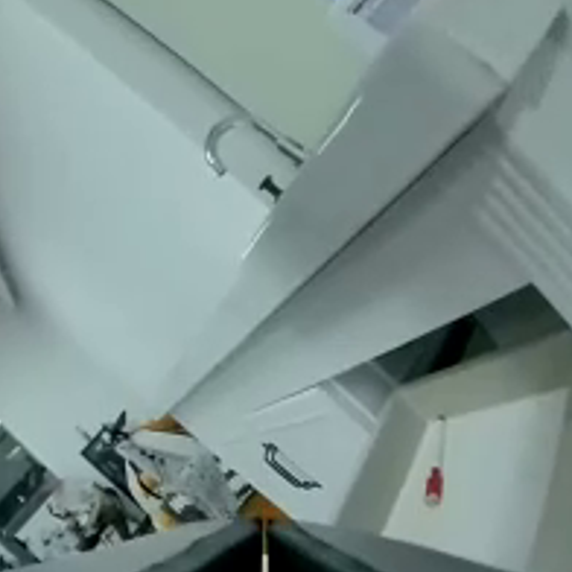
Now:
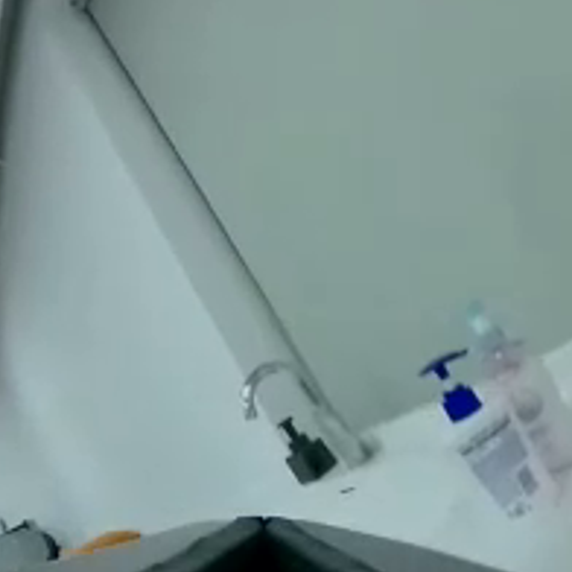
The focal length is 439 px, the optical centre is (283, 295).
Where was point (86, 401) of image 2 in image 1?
[107, 280]
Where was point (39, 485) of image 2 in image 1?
[105, 388]
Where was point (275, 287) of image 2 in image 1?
[226, 77]
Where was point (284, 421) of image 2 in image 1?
[264, 182]
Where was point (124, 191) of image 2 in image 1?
[56, 45]
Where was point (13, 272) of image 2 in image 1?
[1, 193]
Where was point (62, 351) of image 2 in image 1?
[70, 242]
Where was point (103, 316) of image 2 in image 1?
[87, 183]
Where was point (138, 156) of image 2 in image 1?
[58, 8]
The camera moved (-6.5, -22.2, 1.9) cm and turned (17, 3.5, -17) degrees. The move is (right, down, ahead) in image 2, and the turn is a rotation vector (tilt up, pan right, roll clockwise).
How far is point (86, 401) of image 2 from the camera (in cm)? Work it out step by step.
Match in image 1: (107, 280)
Lens distortion: too large to triangulate
Depth ≈ 174.4 cm
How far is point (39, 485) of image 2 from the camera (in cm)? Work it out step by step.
Match in image 1: (105, 388)
Lens distortion: too large to triangulate
Depth ≈ 295.2 cm
